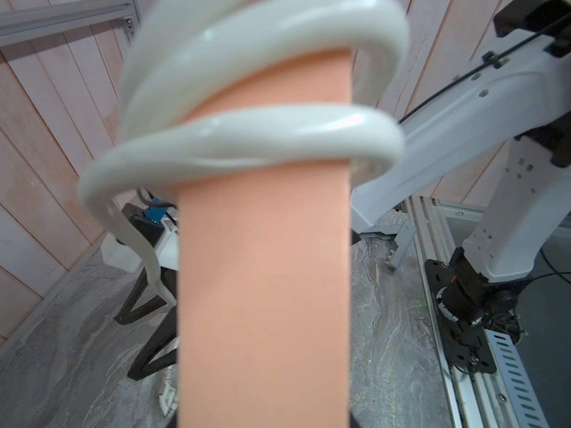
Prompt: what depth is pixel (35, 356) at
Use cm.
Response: I'd estimate 34.8 centimetres.

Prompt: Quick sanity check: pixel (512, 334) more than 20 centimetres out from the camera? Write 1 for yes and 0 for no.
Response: 1

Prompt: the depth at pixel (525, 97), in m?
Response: Close to 0.206 metres.

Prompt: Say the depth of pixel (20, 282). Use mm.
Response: Approximately 376 millimetres.

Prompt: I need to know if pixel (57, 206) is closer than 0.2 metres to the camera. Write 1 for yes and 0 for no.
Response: 0

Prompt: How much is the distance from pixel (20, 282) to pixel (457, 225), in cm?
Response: Around 93.7 centimetres.

